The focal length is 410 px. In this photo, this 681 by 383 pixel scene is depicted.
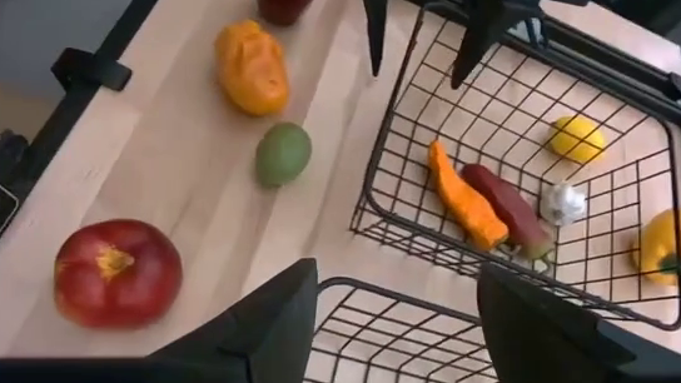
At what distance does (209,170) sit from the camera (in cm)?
38.2

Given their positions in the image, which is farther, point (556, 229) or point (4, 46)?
point (4, 46)

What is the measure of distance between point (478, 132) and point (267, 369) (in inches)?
18.38

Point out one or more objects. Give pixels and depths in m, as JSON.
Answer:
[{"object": "yellow lemon", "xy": [577, 138], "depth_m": 0.462}]

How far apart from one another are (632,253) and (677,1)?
1779 mm

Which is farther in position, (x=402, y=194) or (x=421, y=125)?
(x=421, y=125)

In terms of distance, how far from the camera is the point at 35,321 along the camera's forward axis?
1.000 feet

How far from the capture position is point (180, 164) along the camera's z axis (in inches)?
14.87

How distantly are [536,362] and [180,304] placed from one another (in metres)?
0.312

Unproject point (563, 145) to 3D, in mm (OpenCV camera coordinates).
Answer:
(274, -56, 485)

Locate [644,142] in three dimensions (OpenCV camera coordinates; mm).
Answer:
(435, -71, 557)

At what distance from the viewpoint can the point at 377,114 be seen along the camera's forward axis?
455 millimetres

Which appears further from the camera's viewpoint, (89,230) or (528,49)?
(528,49)

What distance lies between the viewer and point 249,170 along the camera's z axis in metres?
0.392

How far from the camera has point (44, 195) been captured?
340 millimetres

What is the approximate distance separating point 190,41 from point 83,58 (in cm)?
9.8

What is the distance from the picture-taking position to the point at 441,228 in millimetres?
417

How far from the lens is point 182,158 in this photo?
14.98 inches
